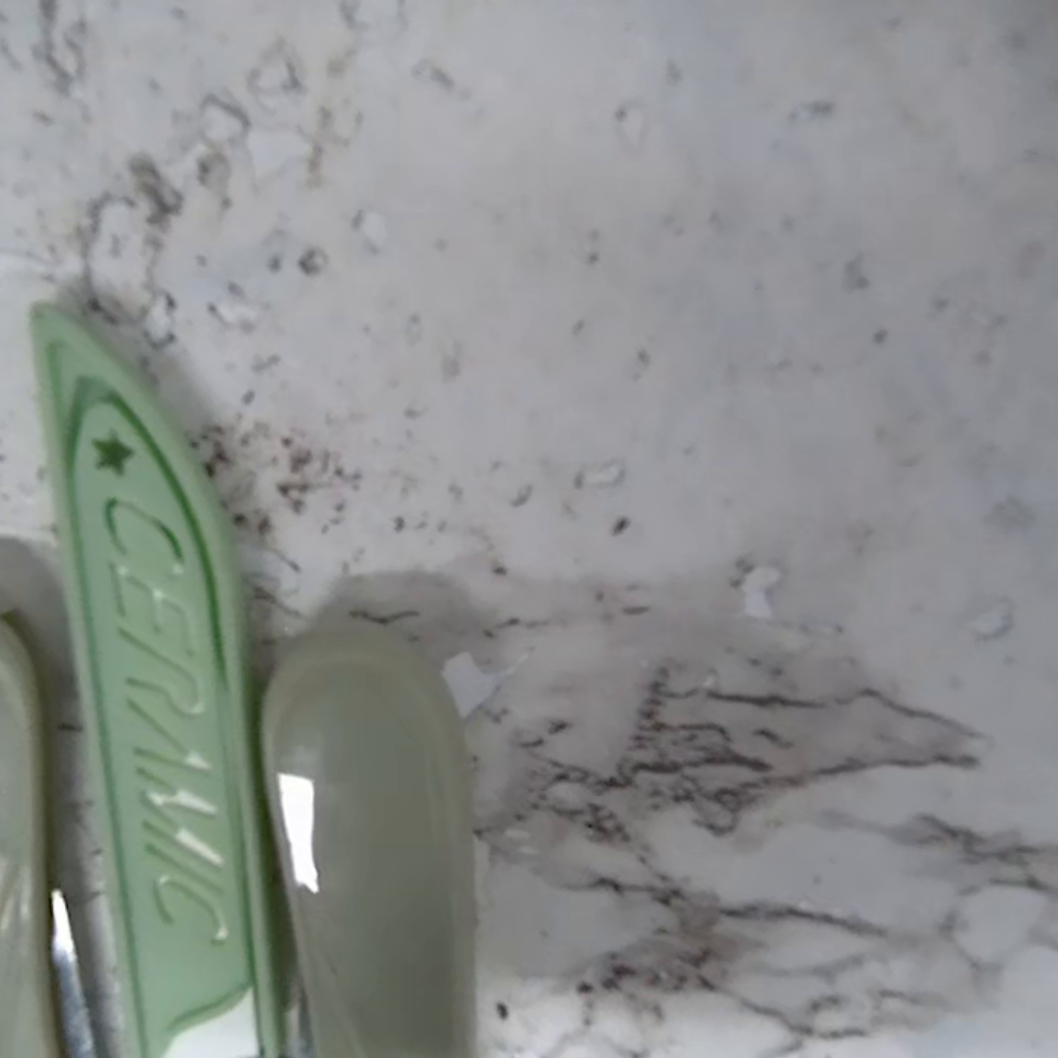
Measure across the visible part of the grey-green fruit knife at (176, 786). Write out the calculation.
Actual size ≈ 1.9 cm
Edge pixels: (99, 796), (255, 776)
Size in pixels = √((255 − 99)² + (796 − 776)²) = 157 px
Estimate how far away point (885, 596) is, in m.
0.115
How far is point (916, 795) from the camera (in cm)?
12.1
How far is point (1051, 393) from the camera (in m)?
0.109
